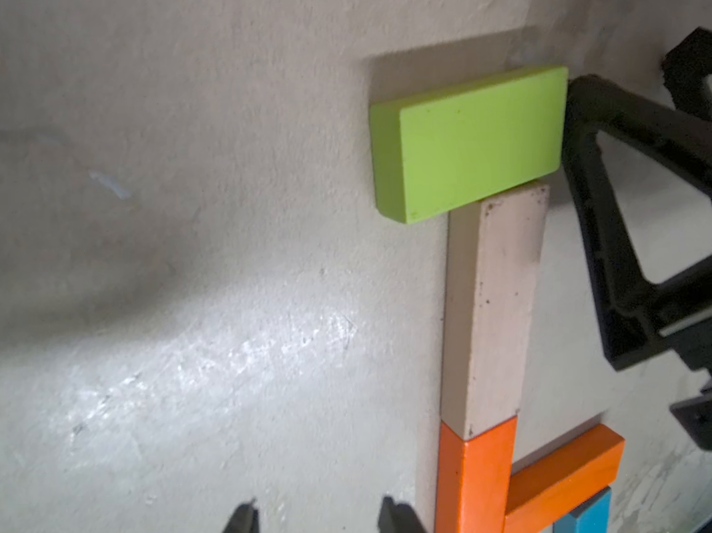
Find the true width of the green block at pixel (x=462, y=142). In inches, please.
1.2 inches
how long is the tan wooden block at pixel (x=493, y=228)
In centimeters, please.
8.7 centimeters
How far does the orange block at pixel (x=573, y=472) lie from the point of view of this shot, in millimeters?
226 millimeters
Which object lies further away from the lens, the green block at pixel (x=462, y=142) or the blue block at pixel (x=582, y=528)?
The blue block
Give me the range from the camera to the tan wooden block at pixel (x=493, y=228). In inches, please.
5.3 inches
